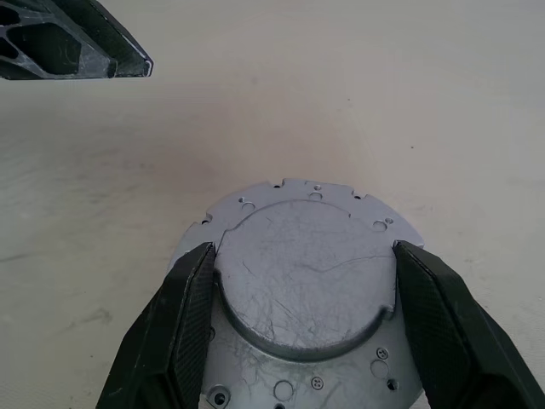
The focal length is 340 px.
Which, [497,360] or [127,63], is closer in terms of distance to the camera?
[497,360]

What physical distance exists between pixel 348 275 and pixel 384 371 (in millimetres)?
26

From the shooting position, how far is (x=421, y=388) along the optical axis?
82 mm

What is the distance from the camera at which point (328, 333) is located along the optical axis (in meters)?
0.085

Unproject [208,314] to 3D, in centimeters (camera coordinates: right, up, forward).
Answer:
(-1.6, -3.0, 9.2)

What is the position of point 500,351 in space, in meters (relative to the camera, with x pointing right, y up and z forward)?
(0.045, -0.028, 0.064)

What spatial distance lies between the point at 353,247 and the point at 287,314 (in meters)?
0.030

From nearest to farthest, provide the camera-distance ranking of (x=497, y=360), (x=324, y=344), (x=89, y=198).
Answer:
(x=497, y=360) → (x=324, y=344) → (x=89, y=198)

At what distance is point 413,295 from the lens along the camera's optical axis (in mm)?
88

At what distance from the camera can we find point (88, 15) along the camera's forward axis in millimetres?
88

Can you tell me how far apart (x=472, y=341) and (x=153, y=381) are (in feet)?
0.201

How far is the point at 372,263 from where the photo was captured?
9.9 centimetres

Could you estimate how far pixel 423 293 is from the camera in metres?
0.082

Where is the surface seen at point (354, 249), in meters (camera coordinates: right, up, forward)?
(0.026, -0.014, 0.102)

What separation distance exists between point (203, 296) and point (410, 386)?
0.056m

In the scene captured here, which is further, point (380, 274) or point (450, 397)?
point (380, 274)

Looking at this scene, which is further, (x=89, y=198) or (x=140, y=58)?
(x=89, y=198)

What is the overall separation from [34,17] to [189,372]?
0.096 m

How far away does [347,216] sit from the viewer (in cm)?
11.2

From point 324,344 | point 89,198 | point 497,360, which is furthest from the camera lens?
point 89,198

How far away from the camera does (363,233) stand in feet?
0.349

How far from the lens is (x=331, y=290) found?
0.304 feet
